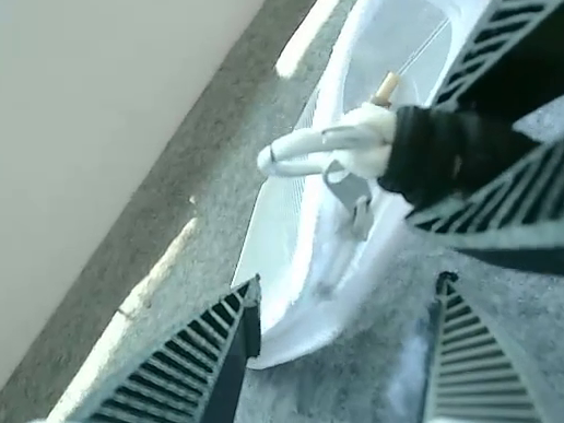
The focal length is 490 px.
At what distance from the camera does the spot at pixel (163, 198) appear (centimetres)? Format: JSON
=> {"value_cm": 45.9}
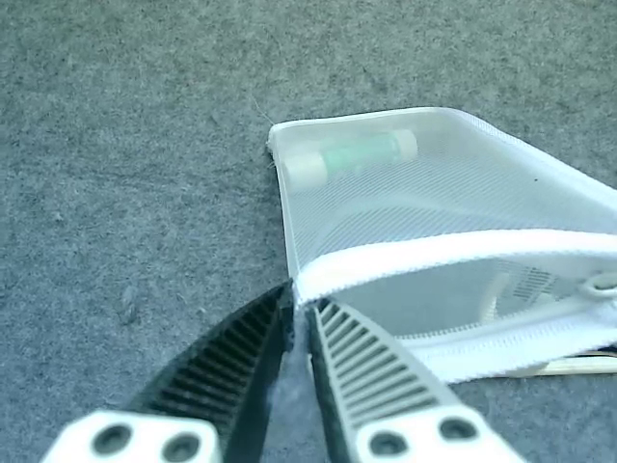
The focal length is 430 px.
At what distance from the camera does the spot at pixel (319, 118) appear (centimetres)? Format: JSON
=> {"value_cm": 30.5}
